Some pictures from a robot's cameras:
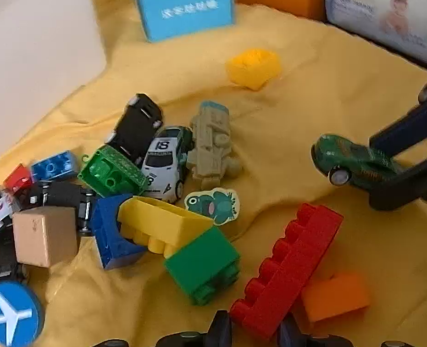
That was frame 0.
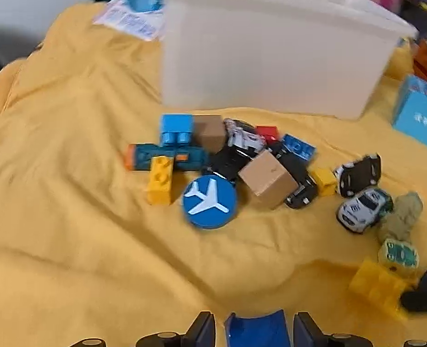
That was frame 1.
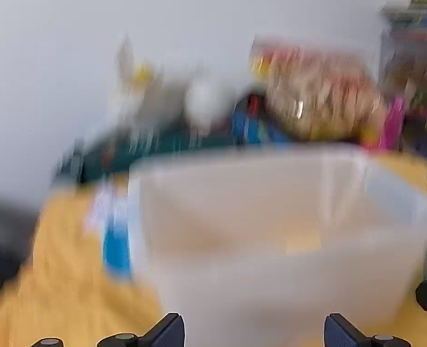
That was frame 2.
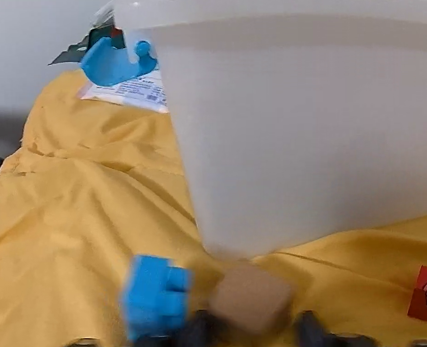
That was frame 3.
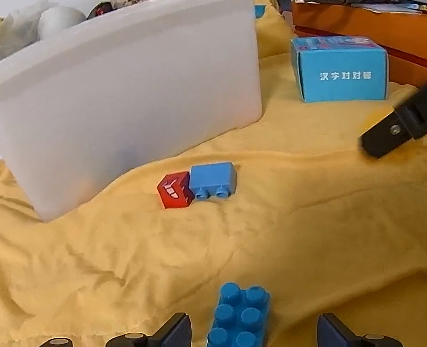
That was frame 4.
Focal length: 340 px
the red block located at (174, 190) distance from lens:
0.237 meters.
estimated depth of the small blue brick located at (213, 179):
0.239 meters.
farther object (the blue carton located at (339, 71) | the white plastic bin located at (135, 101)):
The blue carton.
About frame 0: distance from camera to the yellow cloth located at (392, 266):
0.154 meters.
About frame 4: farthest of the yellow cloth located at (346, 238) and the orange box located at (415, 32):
The orange box.
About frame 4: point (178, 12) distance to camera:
0.240 meters.
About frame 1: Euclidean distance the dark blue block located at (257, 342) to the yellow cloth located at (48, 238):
0.147 meters.
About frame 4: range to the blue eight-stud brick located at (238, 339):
0.128 meters.
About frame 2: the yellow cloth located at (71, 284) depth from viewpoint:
0.346 meters.
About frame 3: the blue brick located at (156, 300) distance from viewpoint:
0.103 meters.
